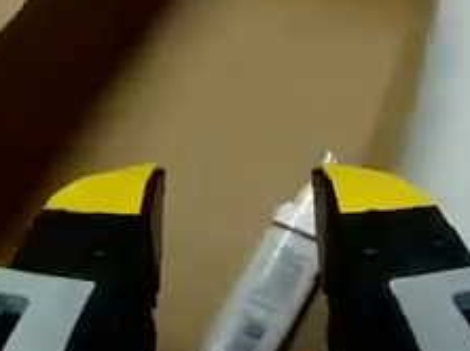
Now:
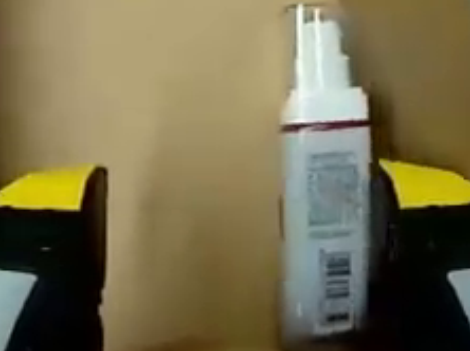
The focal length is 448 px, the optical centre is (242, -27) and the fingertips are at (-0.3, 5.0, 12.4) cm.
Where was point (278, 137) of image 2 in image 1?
[268, 228]
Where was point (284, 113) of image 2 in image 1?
[277, 213]
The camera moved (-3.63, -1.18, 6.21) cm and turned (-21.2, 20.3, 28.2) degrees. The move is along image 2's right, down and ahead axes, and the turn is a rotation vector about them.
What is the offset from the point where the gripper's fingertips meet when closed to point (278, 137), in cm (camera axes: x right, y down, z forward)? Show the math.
Match in image 1: (268, 228)
Lens distortion: too large to triangulate
Depth ≈ 15.6 cm
Right of the camera ≈ 1.3 cm
Down from the camera ≈ 6.0 cm
Offset = (right, down, depth) − fingertips = (1.3, 6.0, 15.6) − (-0.3, 5.0, 12.4) = (1.6, 1.0, 3.2) cm
Between the fingers? no
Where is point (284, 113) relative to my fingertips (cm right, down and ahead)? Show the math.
Match in image 1: (277, 213)
Lens distortion: too large to triangulate
Depth ≈ 13.8 cm
Right of the camera ≈ 1.4 cm
Down from the camera ≈ 4.5 cm
Offset = (right, down, depth) − fingertips = (1.4, 4.5, 13.8) − (-0.3, 5.0, 12.4) = (1.7, -0.5, 1.4) cm
Between the fingers? maybe
